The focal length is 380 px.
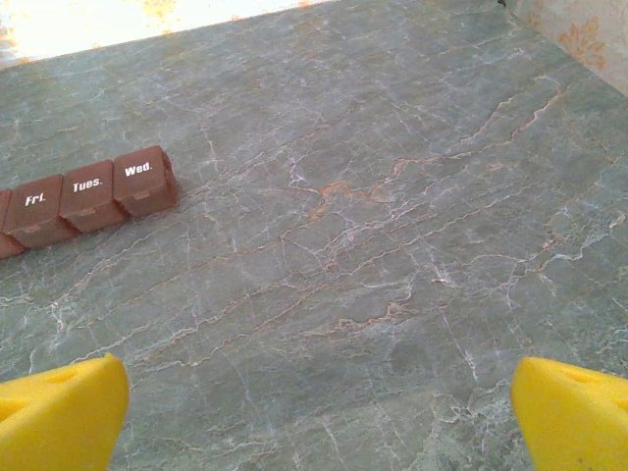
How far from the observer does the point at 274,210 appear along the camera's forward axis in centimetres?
21.7

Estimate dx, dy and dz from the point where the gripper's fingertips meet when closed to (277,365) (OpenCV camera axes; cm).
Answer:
(-1.8, 2.1, 6.8)

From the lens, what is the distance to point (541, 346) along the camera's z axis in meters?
0.155

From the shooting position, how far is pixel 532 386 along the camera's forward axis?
85 millimetres

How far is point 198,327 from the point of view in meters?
0.176

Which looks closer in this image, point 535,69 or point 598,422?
point 598,422

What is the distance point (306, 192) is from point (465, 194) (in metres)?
0.089

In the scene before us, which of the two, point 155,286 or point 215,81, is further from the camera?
point 215,81

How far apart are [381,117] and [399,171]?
0.054 m

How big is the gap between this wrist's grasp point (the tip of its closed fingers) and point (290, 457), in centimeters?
6.7

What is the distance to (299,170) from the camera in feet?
0.774

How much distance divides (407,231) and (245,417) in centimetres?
11.6

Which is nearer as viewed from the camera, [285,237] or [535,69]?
[285,237]

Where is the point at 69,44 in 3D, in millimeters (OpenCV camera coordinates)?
(-245, -185, 374)

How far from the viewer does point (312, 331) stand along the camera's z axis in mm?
170

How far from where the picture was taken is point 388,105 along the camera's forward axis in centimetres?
26.8

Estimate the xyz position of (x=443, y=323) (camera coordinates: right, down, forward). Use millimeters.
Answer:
(54, 39, 166)

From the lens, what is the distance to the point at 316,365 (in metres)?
0.160

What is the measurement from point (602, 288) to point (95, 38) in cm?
45.7

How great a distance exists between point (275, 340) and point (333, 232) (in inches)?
2.55

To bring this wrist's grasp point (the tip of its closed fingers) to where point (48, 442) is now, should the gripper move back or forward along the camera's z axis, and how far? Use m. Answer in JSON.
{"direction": "back", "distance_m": 0.026}

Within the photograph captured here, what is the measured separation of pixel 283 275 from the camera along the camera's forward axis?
0.621ft

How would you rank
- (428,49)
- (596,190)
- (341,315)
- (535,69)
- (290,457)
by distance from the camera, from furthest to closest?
(428,49), (535,69), (596,190), (341,315), (290,457)

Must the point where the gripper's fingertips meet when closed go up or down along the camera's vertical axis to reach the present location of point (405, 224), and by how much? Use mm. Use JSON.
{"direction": "up", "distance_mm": 39}

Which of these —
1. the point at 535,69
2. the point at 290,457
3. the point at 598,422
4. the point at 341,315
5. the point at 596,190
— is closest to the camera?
the point at 598,422

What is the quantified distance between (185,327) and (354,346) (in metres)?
0.078

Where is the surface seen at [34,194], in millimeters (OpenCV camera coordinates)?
(-157, -21, 211)
